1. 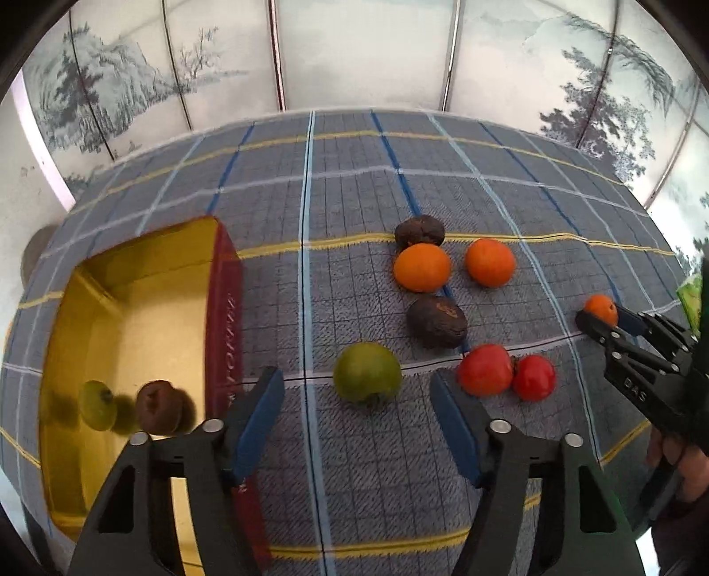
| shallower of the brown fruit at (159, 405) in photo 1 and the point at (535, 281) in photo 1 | The brown fruit at (159, 405) in photo 1 |
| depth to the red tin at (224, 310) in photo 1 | 6in |
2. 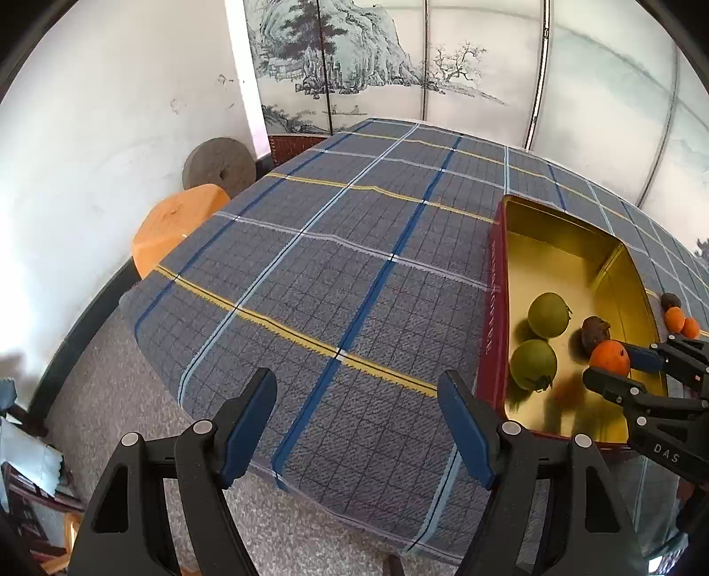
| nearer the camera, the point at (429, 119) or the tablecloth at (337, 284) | The tablecloth at (337, 284) |
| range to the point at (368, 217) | 12in |
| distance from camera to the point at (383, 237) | 11in |
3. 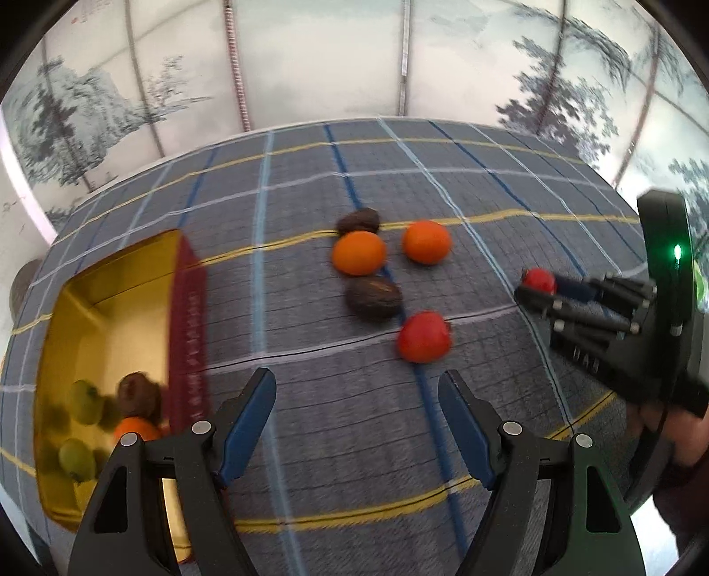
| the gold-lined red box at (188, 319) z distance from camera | 6in |
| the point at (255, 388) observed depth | 4in |
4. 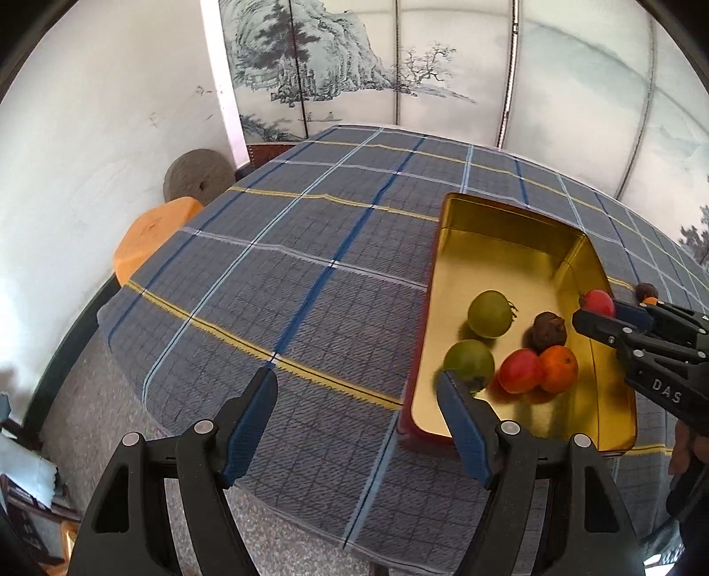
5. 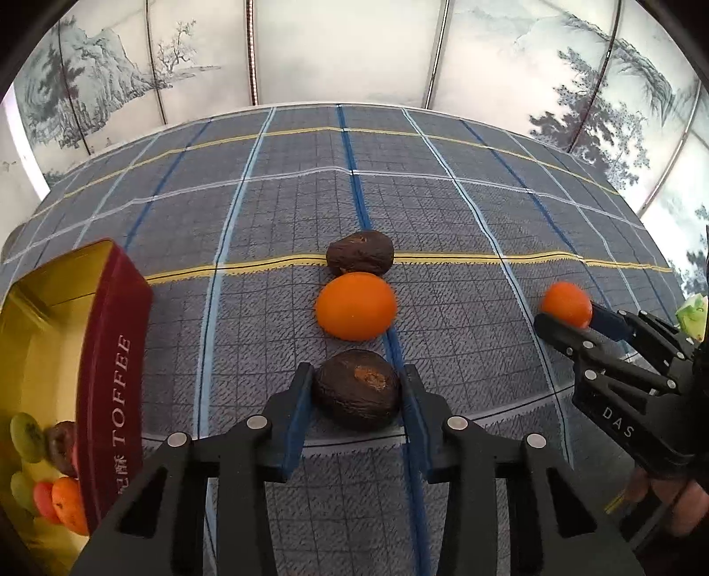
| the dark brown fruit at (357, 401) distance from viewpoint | 4in |
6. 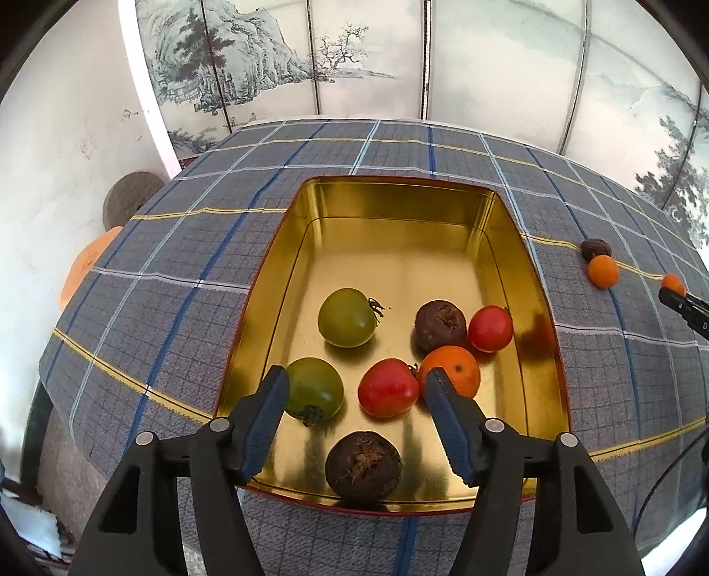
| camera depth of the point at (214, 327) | 8in |
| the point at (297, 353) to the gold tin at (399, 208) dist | 6in |
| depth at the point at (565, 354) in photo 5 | 5in |
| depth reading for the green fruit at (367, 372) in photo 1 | 5in |
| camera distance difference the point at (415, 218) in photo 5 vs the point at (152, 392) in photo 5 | 3in |
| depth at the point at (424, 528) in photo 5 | 4in |
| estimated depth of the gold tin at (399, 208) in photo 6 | 10in |
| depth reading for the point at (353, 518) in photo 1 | 5in |
